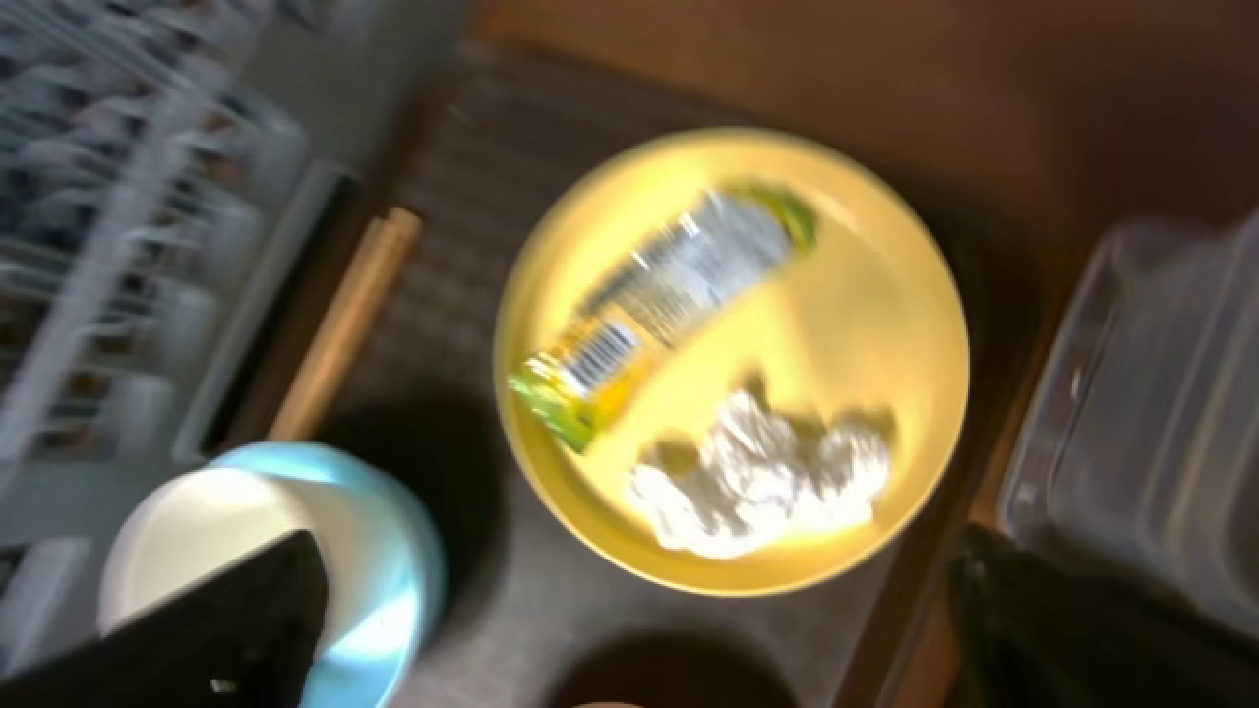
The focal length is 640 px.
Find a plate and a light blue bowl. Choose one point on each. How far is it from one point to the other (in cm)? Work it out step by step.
Plate: at (846, 331), depth ≈ 26.6 cm
Light blue bowl: at (360, 667), depth ≈ 24.5 cm
Difference in the image plane ≈ 23.4 cm
Depth difference = 26.6 − 24.5 = 2.1 cm
Total distance = √(difference in the image plane² + depth difference²) = √(23.4² + 2.1²) = 23.5 cm
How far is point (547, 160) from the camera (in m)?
0.306
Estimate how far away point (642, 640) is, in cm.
26.8
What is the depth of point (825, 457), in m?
0.256
